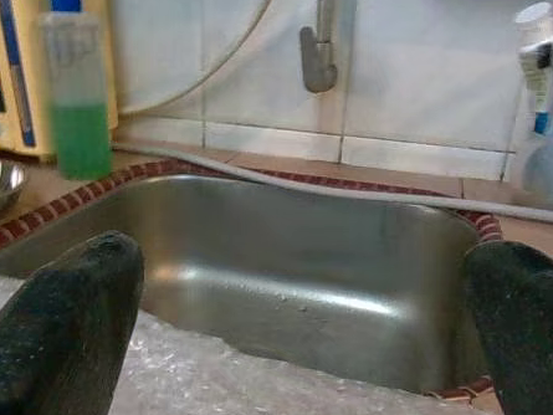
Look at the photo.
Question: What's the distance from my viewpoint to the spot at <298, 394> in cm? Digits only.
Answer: 21.8

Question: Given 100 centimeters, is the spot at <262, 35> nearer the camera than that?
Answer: Yes.

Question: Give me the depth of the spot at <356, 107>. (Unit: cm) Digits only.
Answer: 61.1

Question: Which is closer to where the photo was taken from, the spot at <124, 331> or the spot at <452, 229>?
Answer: spot at <124, 331>

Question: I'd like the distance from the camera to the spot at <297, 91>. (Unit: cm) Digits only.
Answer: 62.4

